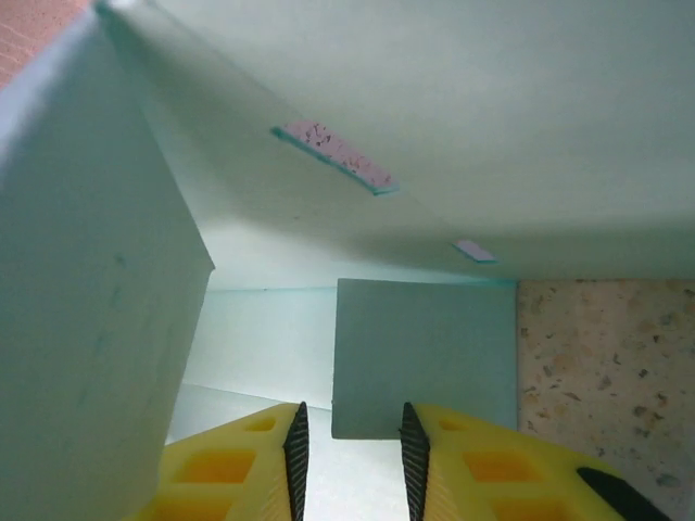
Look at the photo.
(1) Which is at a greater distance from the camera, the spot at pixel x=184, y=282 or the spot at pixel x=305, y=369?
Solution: The spot at pixel x=305, y=369
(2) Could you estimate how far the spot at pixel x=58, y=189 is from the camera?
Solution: 3.8cm
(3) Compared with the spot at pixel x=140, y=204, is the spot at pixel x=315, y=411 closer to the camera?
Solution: No
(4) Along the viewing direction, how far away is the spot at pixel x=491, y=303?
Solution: 10.6cm
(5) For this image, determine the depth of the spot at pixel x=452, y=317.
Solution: 10.5cm
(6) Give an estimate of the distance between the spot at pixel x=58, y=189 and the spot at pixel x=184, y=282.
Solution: 2.6cm
